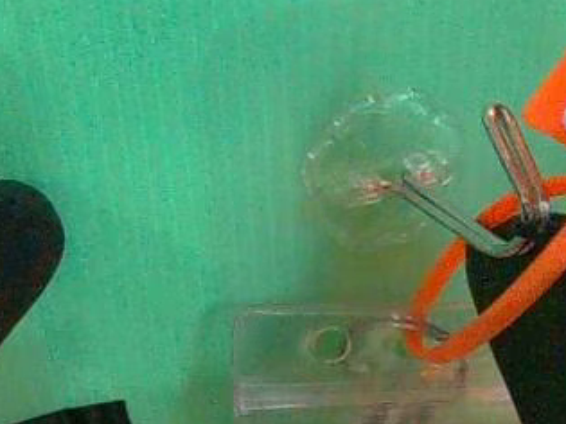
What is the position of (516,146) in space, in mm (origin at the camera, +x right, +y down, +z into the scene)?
(27, -8, 90)

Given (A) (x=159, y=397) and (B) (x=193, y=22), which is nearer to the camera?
(B) (x=193, y=22)

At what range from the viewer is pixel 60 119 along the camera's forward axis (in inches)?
3.98

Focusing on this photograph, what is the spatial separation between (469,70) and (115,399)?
8.2cm

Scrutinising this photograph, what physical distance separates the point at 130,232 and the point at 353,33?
0.046 m

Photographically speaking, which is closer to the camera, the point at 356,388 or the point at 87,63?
the point at 87,63

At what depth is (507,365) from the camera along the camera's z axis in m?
0.096

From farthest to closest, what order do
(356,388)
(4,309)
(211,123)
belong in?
(356,388) > (211,123) > (4,309)

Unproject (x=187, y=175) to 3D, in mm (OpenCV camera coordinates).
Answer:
(-15, -6, 115)

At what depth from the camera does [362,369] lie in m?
0.137

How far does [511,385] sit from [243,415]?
5.9 cm

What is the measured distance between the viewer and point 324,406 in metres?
0.139

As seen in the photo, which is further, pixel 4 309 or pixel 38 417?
pixel 38 417

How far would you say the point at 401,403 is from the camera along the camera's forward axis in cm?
13.9

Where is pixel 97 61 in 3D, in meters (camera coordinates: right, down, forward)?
(-0.026, -0.021, 0.100)

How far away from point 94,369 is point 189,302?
2.0 centimetres

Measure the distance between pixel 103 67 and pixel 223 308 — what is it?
4.8 centimetres

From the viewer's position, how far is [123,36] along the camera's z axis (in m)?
0.100

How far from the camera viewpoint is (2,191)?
97mm

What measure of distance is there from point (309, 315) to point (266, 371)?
0.044 feet

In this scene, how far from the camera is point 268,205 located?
122 mm

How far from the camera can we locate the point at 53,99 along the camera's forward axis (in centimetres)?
9.9

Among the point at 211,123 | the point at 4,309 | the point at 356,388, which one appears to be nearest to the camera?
the point at 4,309
